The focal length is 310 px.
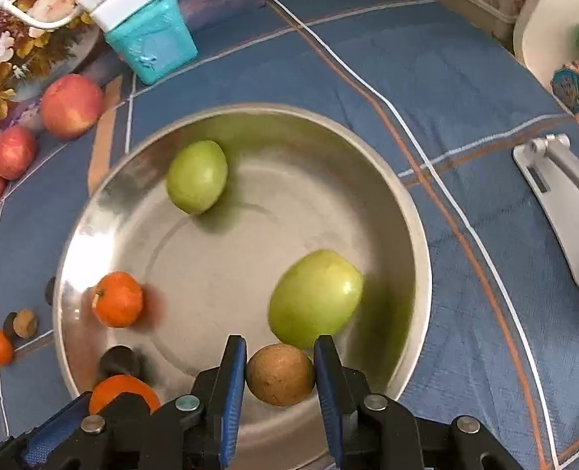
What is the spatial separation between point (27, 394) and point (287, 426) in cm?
24.7

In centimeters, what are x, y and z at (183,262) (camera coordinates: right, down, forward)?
(-7.0, 1.7, 19.8)

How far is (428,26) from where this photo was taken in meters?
0.255

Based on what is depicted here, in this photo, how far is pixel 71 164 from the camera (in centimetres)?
26.6

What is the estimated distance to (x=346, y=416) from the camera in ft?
0.232

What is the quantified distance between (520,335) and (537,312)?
1.9cm

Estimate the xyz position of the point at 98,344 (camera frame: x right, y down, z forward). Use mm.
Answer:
(-132, 73, 175)

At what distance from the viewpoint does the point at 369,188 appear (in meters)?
0.166

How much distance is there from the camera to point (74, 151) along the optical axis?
0.275 m

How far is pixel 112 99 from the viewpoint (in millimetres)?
305

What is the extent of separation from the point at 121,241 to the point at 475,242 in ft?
0.797

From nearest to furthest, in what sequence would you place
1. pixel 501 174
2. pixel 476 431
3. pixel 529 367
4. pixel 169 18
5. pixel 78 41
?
pixel 476 431
pixel 529 367
pixel 501 174
pixel 169 18
pixel 78 41

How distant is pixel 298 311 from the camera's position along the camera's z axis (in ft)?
0.445

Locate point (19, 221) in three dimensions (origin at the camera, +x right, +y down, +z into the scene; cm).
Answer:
(-31.2, -2.6, 26.0)

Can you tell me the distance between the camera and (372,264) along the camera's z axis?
164mm

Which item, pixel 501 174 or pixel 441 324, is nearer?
pixel 441 324

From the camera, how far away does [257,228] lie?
0.196m

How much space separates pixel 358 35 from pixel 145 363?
0.340 metres

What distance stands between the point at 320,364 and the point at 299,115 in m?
0.147

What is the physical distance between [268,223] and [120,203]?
115 mm

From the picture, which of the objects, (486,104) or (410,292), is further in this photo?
(486,104)

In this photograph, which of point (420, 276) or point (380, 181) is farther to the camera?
point (380, 181)

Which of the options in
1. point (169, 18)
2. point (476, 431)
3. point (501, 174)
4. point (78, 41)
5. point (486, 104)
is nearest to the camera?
point (476, 431)
